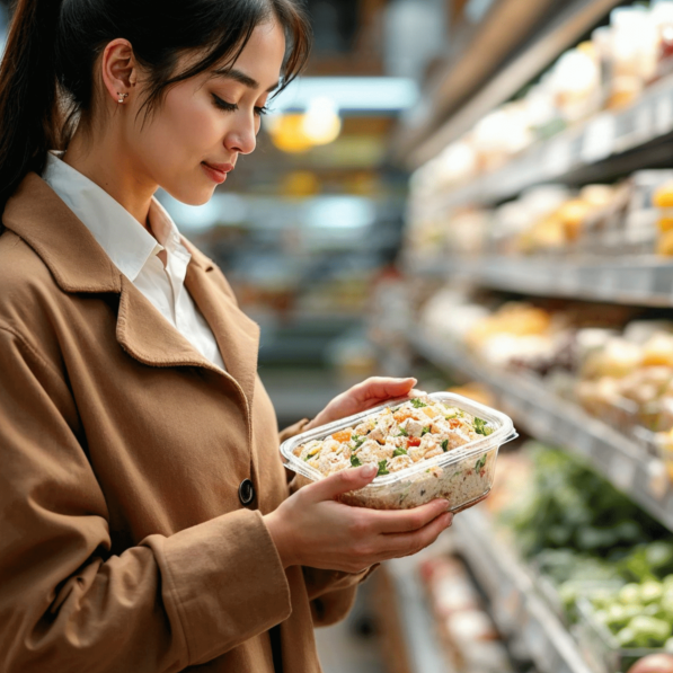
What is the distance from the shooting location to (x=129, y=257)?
57.1 inches

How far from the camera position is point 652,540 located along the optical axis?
286 centimetres

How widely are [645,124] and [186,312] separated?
117 cm

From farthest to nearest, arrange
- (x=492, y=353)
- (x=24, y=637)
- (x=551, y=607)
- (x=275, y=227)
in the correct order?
(x=275, y=227) > (x=492, y=353) > (x=551, y=607) > (x=24, y=637)

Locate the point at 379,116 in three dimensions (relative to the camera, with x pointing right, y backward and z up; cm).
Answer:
(35, -865, 178)

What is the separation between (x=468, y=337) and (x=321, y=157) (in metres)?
5.30

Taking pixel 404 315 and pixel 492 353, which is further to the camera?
pixel 404 315

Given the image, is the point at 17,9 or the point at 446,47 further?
the point at 446,47

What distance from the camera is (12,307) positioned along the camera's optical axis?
4.13ft

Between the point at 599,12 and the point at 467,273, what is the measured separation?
5.41 feet

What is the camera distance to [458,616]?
3.60m

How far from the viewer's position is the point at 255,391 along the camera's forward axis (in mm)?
1544

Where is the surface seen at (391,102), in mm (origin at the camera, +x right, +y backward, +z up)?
(444, -8599, 1888)

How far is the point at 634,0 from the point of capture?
316 cm

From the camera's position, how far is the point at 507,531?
3.43 meters

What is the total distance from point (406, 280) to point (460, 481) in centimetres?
668

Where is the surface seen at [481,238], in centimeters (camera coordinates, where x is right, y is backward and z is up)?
(63, -474, 43)

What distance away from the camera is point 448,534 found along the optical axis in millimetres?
4597

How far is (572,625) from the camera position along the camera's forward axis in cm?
238

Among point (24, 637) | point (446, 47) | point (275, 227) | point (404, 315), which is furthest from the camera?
point (275, 227)

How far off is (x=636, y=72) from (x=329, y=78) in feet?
20.3

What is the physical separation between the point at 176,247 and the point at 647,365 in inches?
53.5

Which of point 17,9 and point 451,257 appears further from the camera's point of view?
point 451,257
